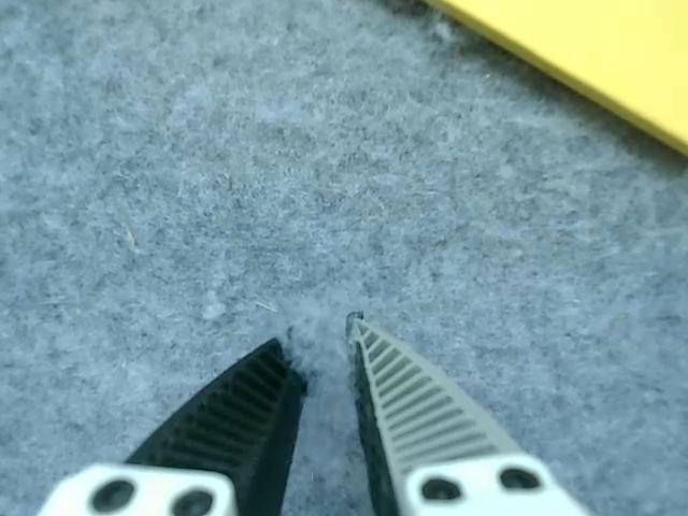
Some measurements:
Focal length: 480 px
(1) For this image, determine the depth of the point at (679,137). Measure in meters. Tell me briefly.
Solution: The depth at the point at (679,137) is 0.105 metres.
(2) Find the distance between the point at (679,137) and the point at (484,375). Measure in meters. Answer in a sentence.
Solution: Taking depth into account, the point at (679,137) and the point at (484,375) are 0.072 metres apart.
(3) What's the depth of the yellow triangle near (602,44) in this frame? Measure in meters. Answer in a sentence.
Solution: From where the picture was taken, the yellow triangle near (602,44) is about 0.102 metres away.
(4) What's the depth to the point at (316,24)? Measure in meters. Tell me briefly.
Solution: The depth of the point at (316,24) is 0.116 metres.
(5) Along the viewing direction, how far away is the point at (484,375)? Measure in meters. Answer in a sentence.
Solution: In this image, the depth of the point at (484,375) is roughly 0.130 metres.
